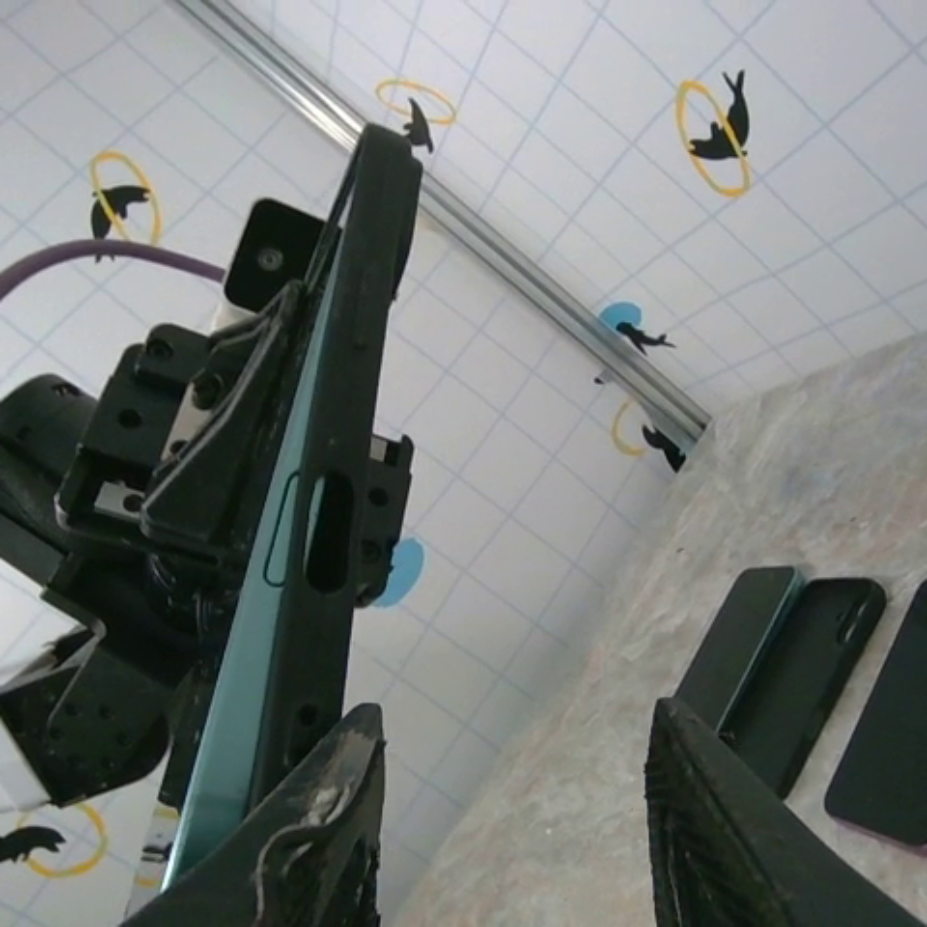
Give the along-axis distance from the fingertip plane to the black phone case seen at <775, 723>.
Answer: 270 mm
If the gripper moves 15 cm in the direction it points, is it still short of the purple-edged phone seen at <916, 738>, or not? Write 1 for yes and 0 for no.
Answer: 1
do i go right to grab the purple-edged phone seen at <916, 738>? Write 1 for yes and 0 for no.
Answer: 1
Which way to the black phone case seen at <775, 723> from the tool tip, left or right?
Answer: right
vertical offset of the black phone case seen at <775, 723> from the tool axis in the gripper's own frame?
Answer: down: 265 mm
